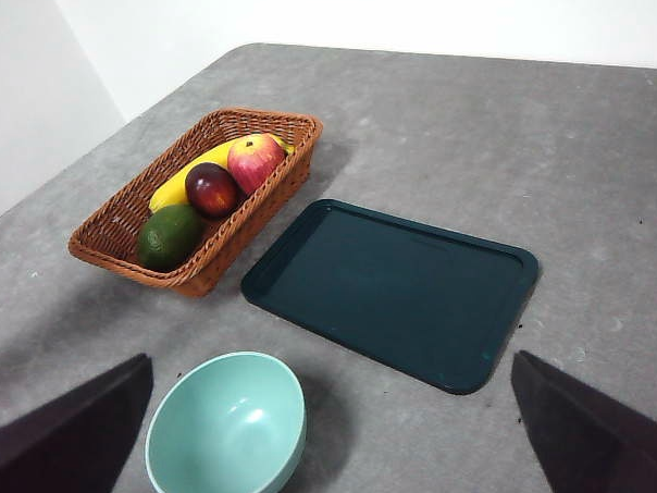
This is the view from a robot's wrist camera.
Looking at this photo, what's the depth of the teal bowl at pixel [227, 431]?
398 millimeters

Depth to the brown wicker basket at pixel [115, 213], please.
591 millimeters

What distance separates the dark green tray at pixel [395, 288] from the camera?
475 millimeters

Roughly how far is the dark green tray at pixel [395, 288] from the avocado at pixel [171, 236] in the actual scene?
249 millimeters

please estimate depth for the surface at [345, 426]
393 millimeters

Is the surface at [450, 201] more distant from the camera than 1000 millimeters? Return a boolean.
False

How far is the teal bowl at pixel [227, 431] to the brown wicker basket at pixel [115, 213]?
321 millimeters

